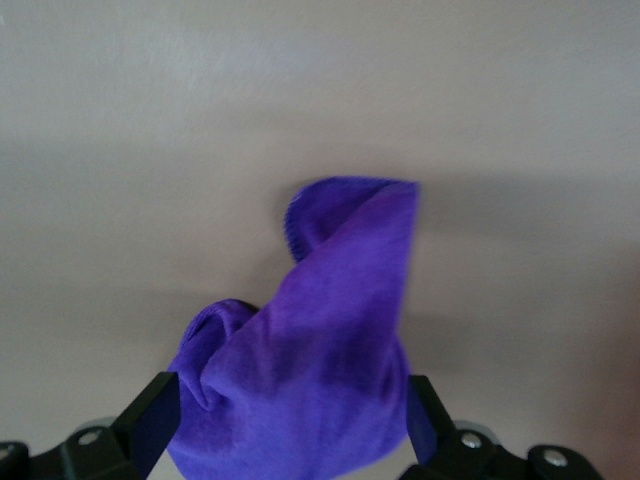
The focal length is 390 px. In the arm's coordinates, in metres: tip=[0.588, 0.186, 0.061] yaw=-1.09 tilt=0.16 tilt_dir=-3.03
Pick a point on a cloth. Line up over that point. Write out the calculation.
Cloth: pixel (294, 385)
Spot straight below the gripper: (303, 345)
Error right in the picture ≈ -0.005 m
Error up in the picture ≈ -0.022 m
Picture right, in the arm's axes = (cos(yaw), sin(yaw)) = (cos(-1.09), sin(-1.09)) = (0.462, -0.887)
Picture up, in the arm's axes = (-sin(yaw), cos(yaw)) = (0.887, 0.462)
Move = error right × picture right + error up × picture up = -0.005 × (0.462, -0.887) + (-0.022) × (0.887, 0.462) = (-0.022, -0.006) m
Goal = tip + move = (0.588, 0.186) + (-0.022, -0.006) = (0.566, 0.180) m
Length of the move = √((-0.022)² + (-0.006)²) = 0.023 m
Lined up already (within 0.02 m)? 0.023 ≥ 0.02, so no
